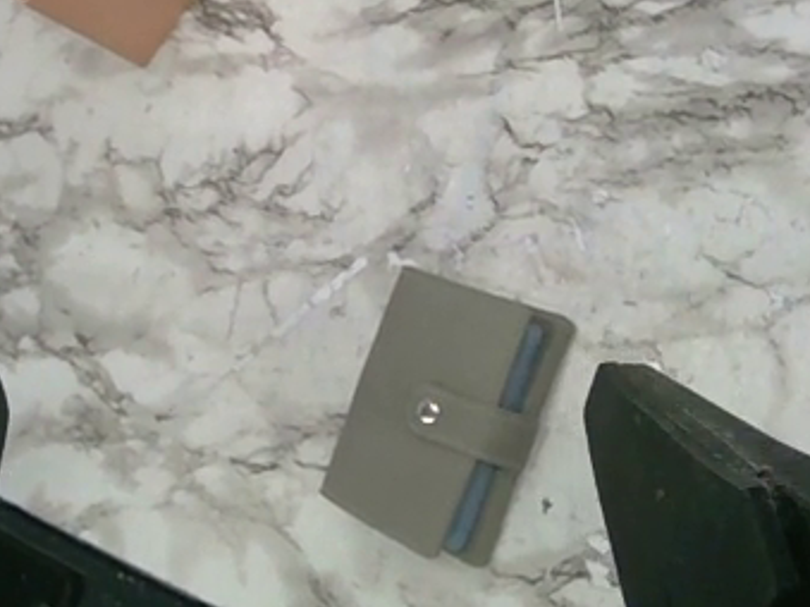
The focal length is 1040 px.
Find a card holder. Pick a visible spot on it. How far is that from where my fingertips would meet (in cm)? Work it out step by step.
Where the fingertips would meet: pixel (297, 388), depth: about 14.9 cm
Card holder: pixel (438, 433), depth: about 41.0 cm
Forward = object depth - fingertip depth = 41.0 - 14.9 = 26.1 cm
Right of the fingertips: about 4.4 cm
Down from the fingertips: about 5.0 cm
Total distance = sqrt(forward^2 + right^2 + down^2) = sqrt(26.1^2 + 4.4^2 + 5.0^2) = 26.9 cm
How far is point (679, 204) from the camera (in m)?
0.396
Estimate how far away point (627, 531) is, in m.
0.133
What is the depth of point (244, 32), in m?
0.579
